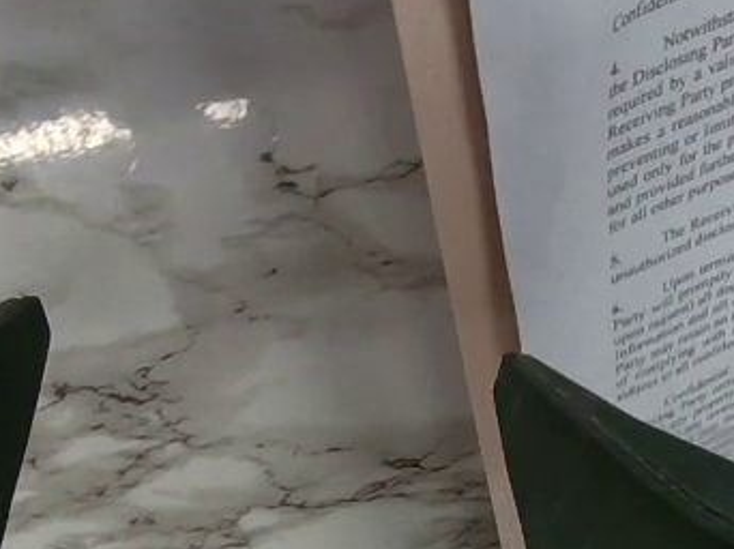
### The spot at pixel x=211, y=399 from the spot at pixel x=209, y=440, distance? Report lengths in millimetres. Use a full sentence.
The spot at pixel x=209, y=440 lies at a distance from the spot at pixel x=211, y=399 of about 16 millimetres.

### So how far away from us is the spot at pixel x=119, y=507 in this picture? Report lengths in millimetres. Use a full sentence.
The spot at pixel x=119, y=507 appears at a camera distance of 269 millimetres.

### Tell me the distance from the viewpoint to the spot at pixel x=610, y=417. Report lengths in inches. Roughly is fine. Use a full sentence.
From where the picture was taken, the spot at pixel x=610, y=417 is about 4 inches away.

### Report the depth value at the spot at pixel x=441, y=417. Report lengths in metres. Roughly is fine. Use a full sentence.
The range from the camera to the spot at pixel x=441, y=417 is 0.28 metres.

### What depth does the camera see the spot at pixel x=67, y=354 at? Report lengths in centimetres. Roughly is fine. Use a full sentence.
The estimated depth of the spot at pixel x=67, y=354 from the camera is 24 centimetres.

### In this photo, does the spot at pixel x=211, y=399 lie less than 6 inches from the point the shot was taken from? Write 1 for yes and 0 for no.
0

